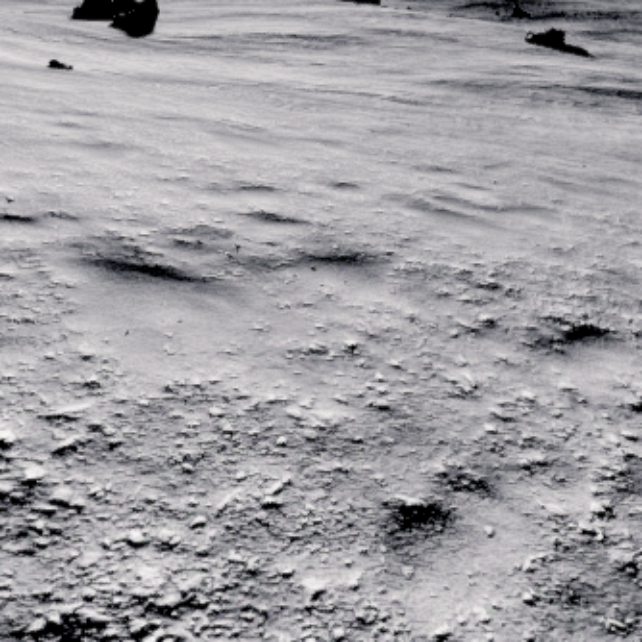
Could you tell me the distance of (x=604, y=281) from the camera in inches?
249

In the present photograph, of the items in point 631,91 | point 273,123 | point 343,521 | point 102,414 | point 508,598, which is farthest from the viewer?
point 631,91

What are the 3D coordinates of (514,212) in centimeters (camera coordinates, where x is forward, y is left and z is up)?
(831, -273, 154)

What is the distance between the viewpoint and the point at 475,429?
147 inches

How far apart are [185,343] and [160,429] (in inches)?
32.9

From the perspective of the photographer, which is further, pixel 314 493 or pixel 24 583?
pixel 314 493

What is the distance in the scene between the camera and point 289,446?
11.0ft

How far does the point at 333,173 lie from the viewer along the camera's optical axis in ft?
28.3

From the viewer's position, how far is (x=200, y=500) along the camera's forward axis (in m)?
2.95

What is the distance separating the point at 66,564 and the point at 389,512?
1.35 metres

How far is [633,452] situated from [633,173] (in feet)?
34.1

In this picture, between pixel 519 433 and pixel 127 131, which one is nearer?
pixel 519 433

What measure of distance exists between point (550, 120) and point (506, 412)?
16.4m

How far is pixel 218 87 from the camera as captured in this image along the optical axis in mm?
17287

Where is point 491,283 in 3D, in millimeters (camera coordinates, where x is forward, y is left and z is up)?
(5776, -1639, 375)

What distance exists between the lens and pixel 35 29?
29209 millimetres

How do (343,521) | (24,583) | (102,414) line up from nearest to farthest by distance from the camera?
1. (24,583)
2. (343,521)
3. (102,414)

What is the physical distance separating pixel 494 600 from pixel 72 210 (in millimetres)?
4751

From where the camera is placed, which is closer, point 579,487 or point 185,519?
point 185,519

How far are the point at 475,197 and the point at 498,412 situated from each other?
5509 mm

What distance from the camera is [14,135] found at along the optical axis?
778 centimetres

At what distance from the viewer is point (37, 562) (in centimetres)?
258

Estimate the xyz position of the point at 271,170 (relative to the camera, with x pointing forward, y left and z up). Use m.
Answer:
(8.27, 0.65, 2.08)
